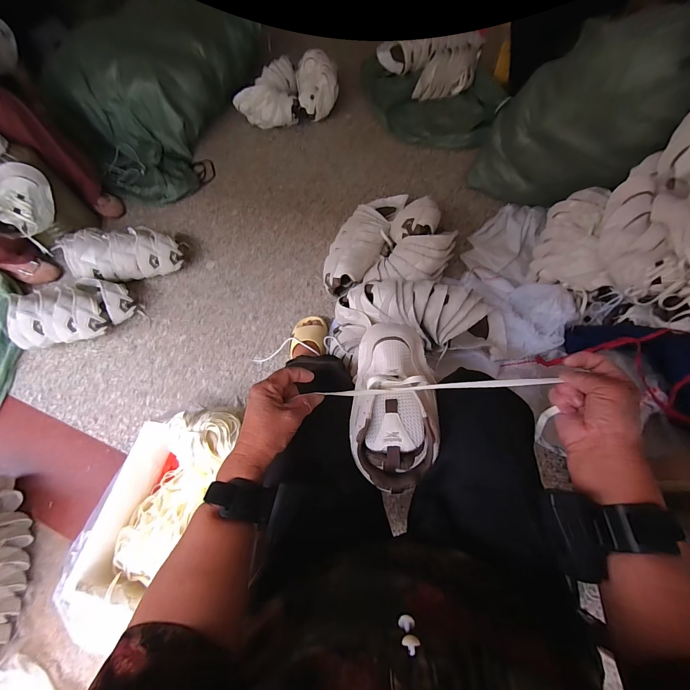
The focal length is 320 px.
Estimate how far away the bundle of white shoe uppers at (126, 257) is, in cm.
108.3
